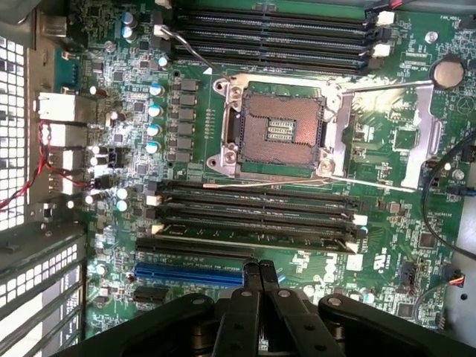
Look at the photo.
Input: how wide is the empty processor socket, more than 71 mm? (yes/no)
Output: no
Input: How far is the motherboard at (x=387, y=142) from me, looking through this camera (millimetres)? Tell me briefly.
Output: The camera is 213 mm from the motherboard at (x=387, y=142).
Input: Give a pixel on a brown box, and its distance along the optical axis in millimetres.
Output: I don't see any brown box in this image.
